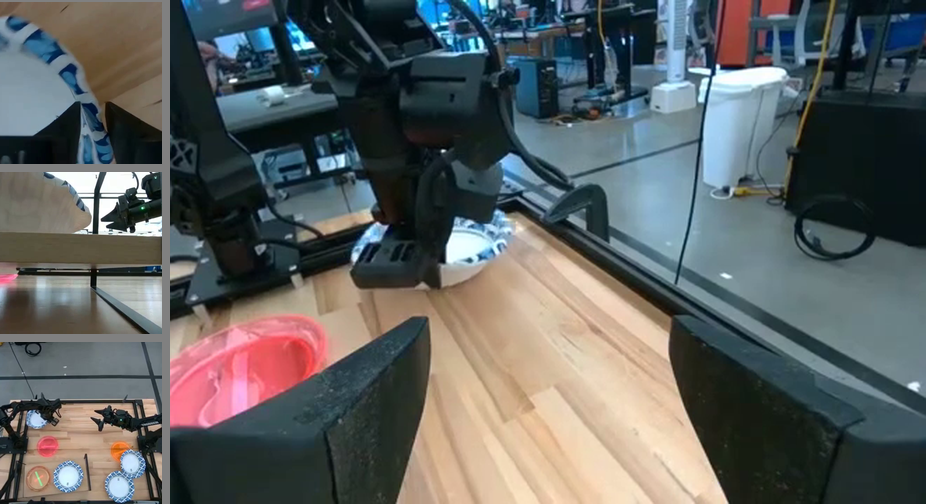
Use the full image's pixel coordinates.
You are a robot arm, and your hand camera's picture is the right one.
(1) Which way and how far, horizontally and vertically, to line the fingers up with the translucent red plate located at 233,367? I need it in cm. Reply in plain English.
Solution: Slide 27.2 centimeters left and 19.2 centimeters down.
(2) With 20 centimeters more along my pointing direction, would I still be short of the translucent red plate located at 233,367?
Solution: Yep
